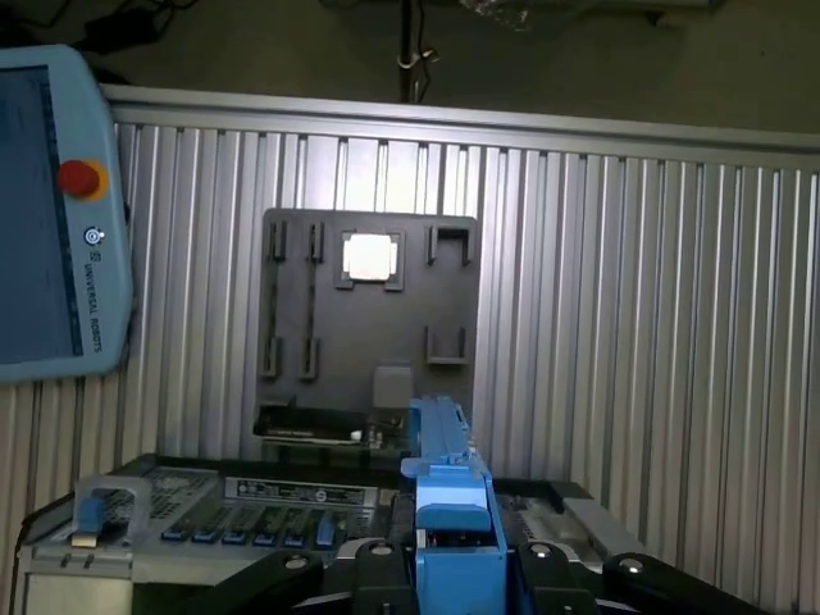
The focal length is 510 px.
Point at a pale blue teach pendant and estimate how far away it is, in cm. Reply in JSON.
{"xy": [64, 218], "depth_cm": 44.6}
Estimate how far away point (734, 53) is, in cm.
137.0
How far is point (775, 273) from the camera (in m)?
0.504
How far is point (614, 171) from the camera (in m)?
0.499
